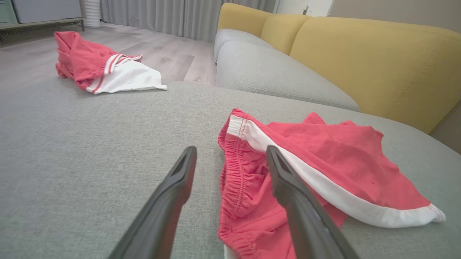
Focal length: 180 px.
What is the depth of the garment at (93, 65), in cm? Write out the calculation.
Real span ≈ 17.0 cm
Endpoints: (59, 53), (155, 88)
Span in the image = √((155 - 59)² + (88 - 53)²) = 102 px
Depth = focal length · real span / span in the image = 180 · 17.0 / 102 = 30.0 cm
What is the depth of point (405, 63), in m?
0.61
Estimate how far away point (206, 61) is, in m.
2.10
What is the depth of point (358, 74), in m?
0.80
